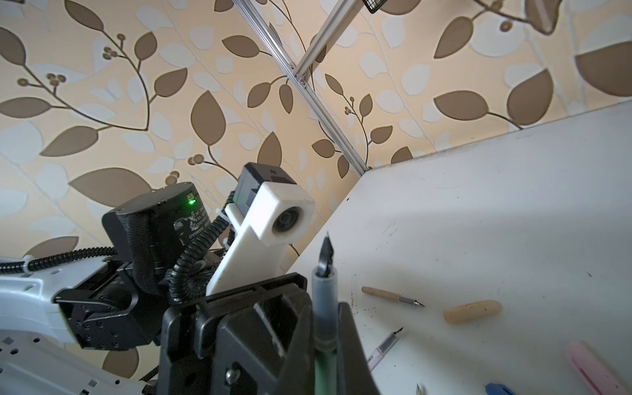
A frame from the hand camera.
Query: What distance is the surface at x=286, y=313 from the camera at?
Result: 5.8 inches
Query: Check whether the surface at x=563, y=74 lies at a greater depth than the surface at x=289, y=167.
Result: No
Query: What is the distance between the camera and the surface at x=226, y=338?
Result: 4.6 inches
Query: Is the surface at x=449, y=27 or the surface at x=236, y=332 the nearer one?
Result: The surface at x=236, y=332
